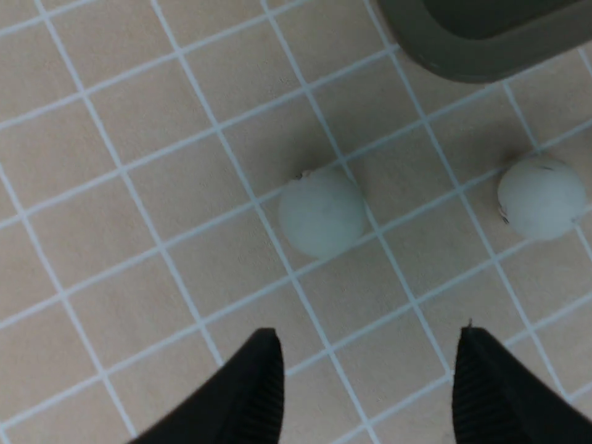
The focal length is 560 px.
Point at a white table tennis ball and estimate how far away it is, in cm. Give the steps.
Location: (541, 187)
Endpoints: (519, 161), (563, 234)
Apparent size = √((563 - 519)² + (234 - 161)²) = 85 px
Actual size ≈ 3.9 cm
Depth = focal length · actual size / apparent size = 560 · 3.9 / 85 = 25.7 cm
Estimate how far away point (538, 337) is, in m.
0.285
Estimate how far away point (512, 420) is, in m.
0.081
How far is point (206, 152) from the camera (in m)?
0.265
